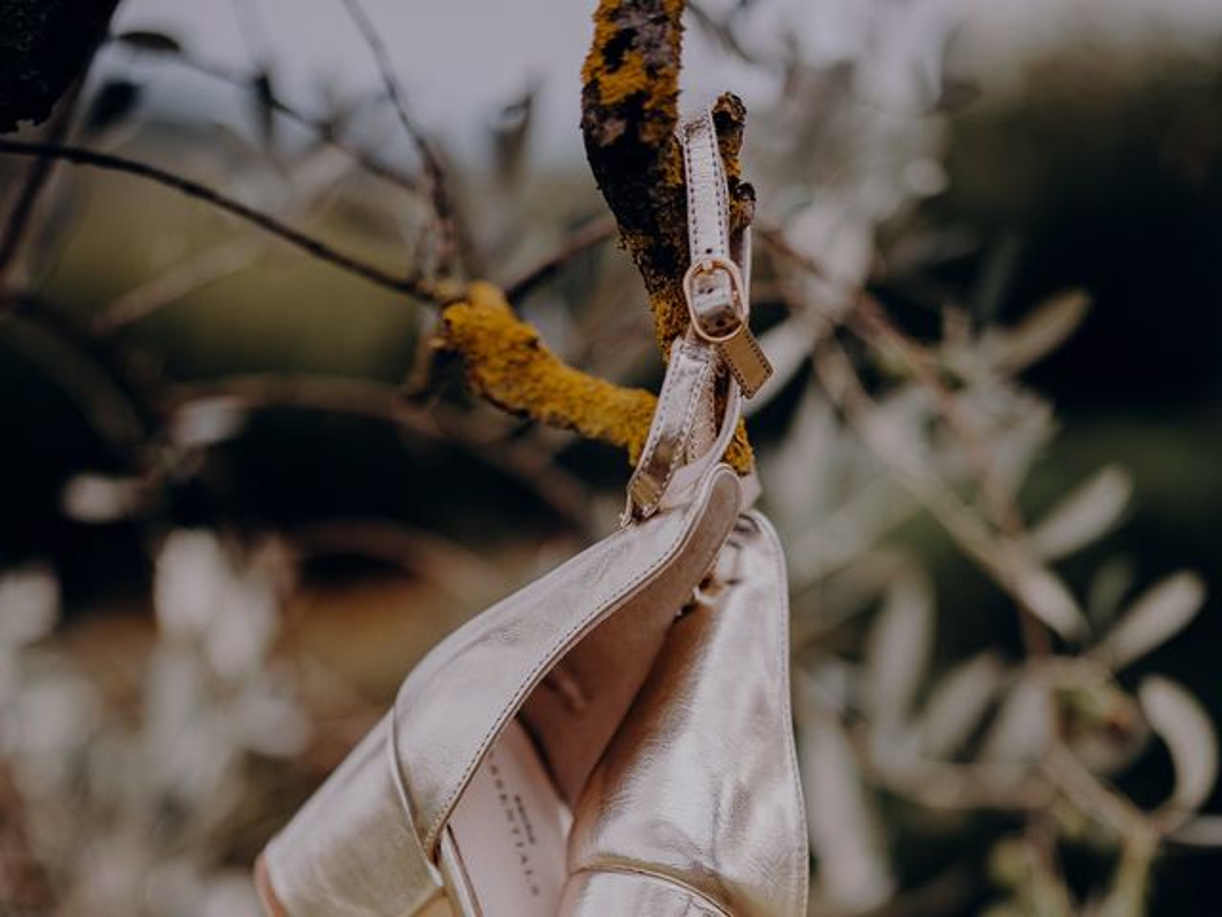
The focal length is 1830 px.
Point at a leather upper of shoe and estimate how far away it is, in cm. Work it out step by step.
Position in the image: (556, 658)
Opposite edges: (403, 788), (736, 497)
Span in pixels = sqrt((736 - 403)^2 + (788 - 497)^2) = 442 px
Actual span: about 11.3 cm
Distance = focal length * actual span / span in pixels = 1830 * 11.3 / 442 = 46.8 cm
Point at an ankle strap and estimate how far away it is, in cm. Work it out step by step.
Position in the image: (703, 337)
Opposite edges: (673, 501), (711, 115)
Span in pixels = sqrt((711 - 673)^2 + (501 - 115)^2) = 388 px
Actual span: about 9.3 cm
Distance = focal length * actual span / span in pixels = 1830 * 9.3 / 388 = 43.9 cm
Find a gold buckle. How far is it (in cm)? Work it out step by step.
Position in the image: (734, 295)
Opposite edges: (711, 258), (724, 342)
Span in pixels = sqrt((724 - 711)^2 + (342 - 258)^2) = 85 px
Actual span: about 2.0 cm
Distance = focal length * actual span / span in pixels = 1830 * 2.0 / 85 = 43.1 cm
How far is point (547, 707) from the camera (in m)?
0.532
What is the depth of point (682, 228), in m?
0.448
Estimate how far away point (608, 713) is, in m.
0.516
